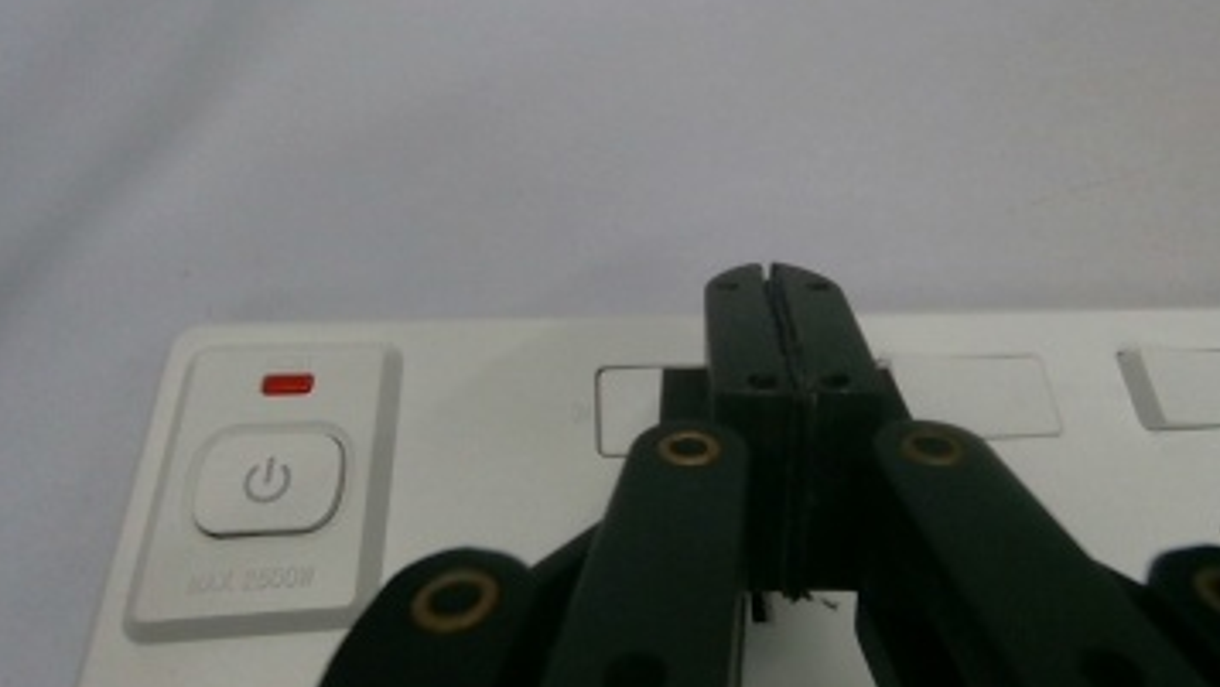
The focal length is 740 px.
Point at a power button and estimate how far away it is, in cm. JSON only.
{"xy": [271, 469], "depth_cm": 9.8}
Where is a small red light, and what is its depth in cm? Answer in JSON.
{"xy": [281, 381], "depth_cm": 10.4}
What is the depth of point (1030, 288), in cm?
16.0
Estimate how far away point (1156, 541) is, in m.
0.11
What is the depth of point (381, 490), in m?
0.10
